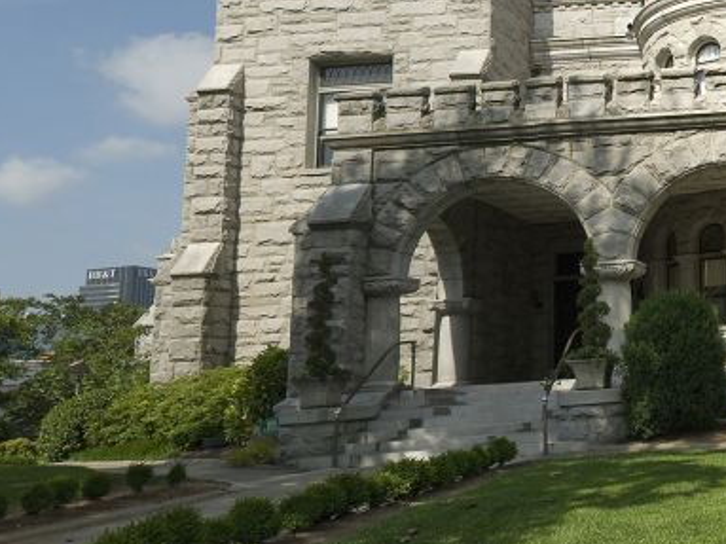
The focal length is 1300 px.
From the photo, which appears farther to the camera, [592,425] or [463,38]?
[463,38]

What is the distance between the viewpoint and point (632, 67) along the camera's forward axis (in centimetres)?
3258

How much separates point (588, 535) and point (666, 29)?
21288 mm

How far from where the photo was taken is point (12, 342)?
38.2 metres

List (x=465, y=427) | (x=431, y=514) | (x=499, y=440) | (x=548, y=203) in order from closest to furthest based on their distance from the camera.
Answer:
(x=431, y=514)
(x=499, y=440)
(x=465, y=427)
(x=548, y=203)

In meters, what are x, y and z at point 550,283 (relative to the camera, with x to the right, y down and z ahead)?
(4.50, 0.25, 31.09)

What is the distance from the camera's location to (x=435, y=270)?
3028cm

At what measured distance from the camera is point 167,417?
27.8m

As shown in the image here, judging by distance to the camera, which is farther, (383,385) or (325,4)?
(325,4)

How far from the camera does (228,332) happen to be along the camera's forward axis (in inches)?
1229

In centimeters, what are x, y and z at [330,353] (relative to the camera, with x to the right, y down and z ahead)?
(-56, 144, 2397)

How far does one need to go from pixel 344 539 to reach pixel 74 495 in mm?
6998

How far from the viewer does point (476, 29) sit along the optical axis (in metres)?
31.2

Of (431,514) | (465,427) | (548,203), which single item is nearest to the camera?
(431,514)

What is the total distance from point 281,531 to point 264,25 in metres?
22.3

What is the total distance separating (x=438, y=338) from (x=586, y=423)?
8.13 metres

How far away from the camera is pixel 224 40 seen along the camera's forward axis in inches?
1296

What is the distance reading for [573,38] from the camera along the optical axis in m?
33.6

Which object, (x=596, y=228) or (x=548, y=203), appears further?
(x=548, y=203)

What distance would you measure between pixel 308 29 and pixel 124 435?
10.8m

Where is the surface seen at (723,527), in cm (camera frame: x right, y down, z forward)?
(290, 204, 1056)

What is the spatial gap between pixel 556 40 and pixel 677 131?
35.0 ft

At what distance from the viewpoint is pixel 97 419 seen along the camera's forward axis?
29.4 meters
